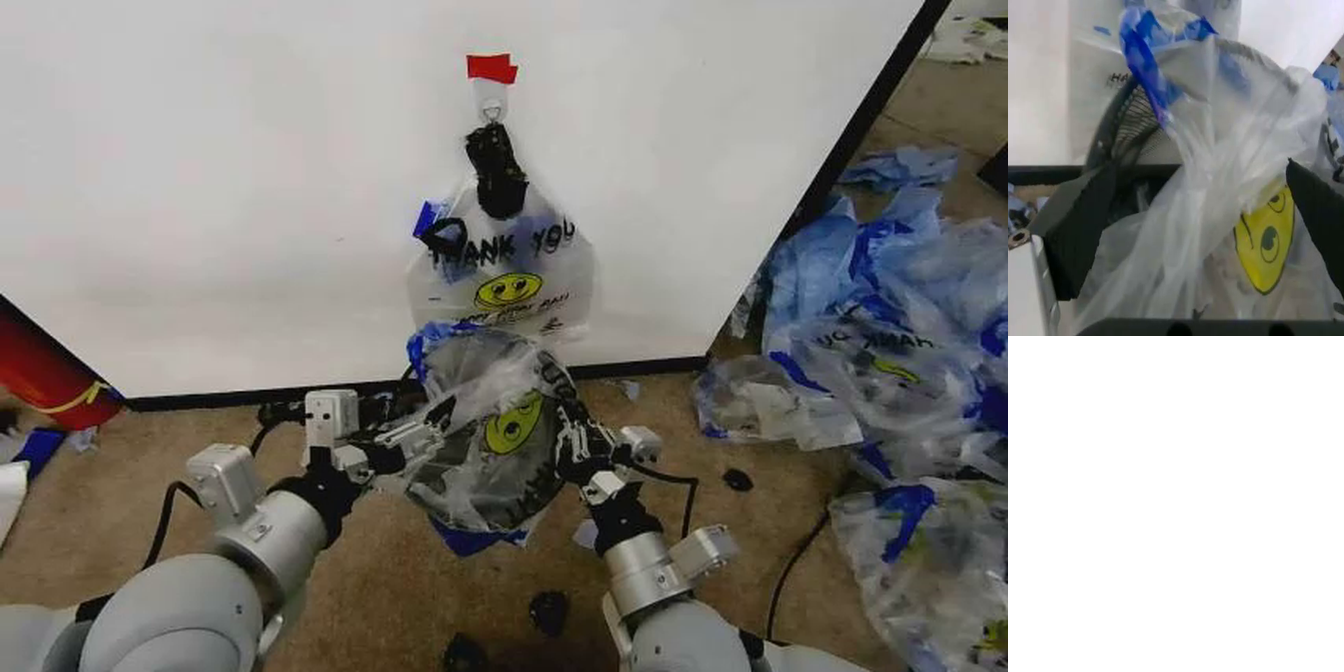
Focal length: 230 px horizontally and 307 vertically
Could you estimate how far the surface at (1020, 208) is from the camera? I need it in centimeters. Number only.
49.5

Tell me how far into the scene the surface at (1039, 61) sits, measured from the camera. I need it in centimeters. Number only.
35.9

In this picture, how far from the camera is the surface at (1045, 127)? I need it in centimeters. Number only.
44.4

